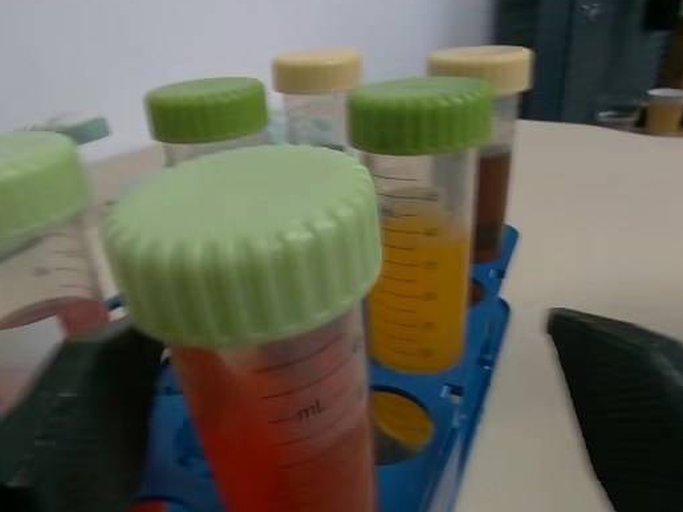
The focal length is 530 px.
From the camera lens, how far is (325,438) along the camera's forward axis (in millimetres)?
77

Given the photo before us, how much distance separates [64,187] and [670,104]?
125.1 centimetres

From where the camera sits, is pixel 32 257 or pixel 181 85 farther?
pixel 181 85

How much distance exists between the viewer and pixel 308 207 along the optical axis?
0.211ft

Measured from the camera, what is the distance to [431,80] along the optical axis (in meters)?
0.13

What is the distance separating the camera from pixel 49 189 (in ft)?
0.30

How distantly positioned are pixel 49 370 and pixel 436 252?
0.09 meters

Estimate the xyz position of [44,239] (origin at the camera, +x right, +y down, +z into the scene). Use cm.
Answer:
(-5.6, -0.3, 9.4)

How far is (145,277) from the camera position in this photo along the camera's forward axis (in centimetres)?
5.9

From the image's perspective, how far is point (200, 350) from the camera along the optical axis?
0.217 feet

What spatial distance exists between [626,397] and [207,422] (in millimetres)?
60

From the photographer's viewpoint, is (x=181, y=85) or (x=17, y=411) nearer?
(x=17, y=411)

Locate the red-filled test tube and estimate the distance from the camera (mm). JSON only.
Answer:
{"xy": [285, 454], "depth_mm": 76}

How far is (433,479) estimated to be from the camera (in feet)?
0.38

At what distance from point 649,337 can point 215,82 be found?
0.13 meters

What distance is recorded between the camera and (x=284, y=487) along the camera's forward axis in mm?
79

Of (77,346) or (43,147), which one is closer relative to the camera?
(77,346)

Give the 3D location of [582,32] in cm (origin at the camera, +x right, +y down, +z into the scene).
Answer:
(44.6, -41.5, 101.2)

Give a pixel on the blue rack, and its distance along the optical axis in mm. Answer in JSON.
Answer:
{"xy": [470, 361], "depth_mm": 150}
